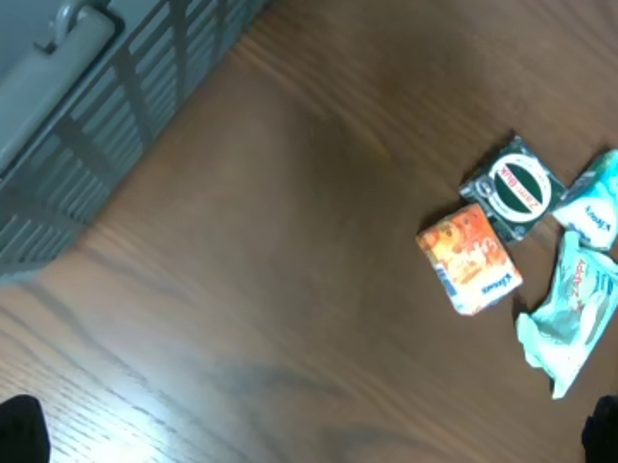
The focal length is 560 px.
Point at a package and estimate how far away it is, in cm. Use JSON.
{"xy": [560, 331], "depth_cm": 44.2}
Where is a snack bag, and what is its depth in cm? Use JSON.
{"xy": [610, 194], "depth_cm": 45.1}
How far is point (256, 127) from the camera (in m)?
0.45
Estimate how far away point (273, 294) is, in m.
0.43
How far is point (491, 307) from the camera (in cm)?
46.0
